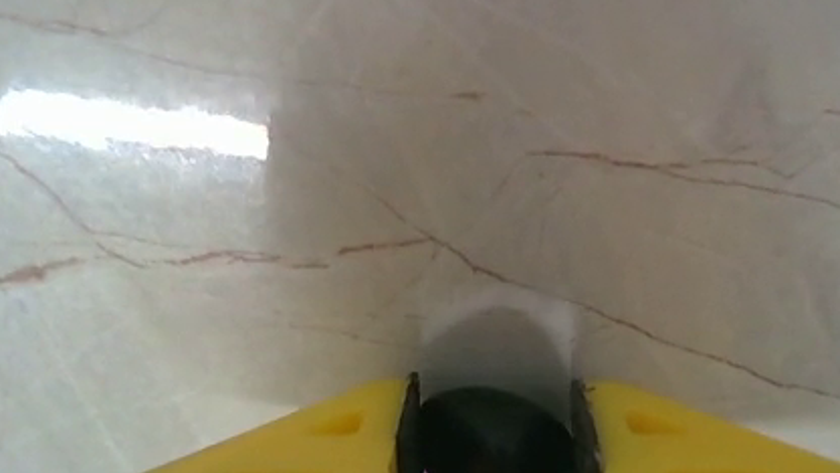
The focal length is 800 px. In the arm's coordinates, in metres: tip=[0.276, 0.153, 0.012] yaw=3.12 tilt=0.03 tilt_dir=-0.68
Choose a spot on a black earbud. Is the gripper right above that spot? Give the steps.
Black earbud: pixel (489, 451)
Going straight down, the gripper lands at: (495, 423)
Offset right in the image ≈ -0.001 m
Offset up in the image ≈ 0.002 m
Image right, in the arm's axes = (cos(yaw), sin(yaw)) = (cos(3.12), sin(3.12)) = (-1.000, 0.022)
Image up, in the arm's axes = (-sin(yaw), cos(yaw)) = (-0.022, -1.000)
Move = offset right * image right + offset up * image up = -0.001 * (-1.000, 0.022) + 0.002 * (-0.022, -1.000) = (0.001, -0.002) m
New position = tip + move = (0.276, 0.153) + (0.001, -0.002) = (0.277, 0.151) m
Distance to move = sqrt(0.001^2 + (-0.002)^2) = 0.002 m
Lined up (within 0.02 m)? 0.002 < 0.02, so yes
